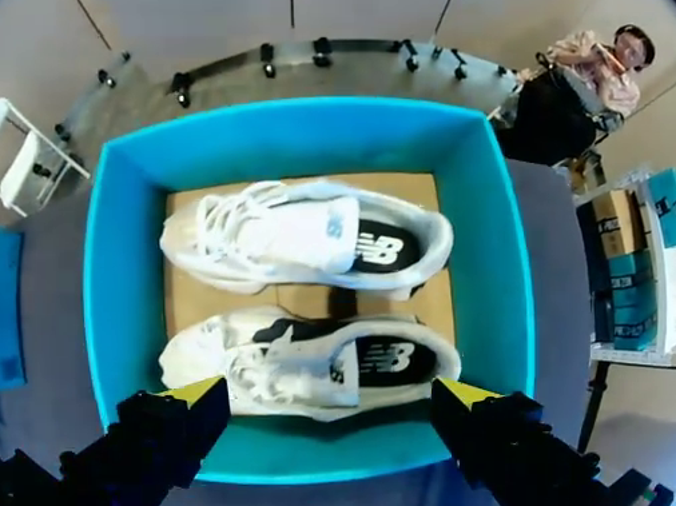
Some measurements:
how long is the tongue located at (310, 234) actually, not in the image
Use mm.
Around 90 millimeters.
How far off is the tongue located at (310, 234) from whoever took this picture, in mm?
Around 209 millimeters.
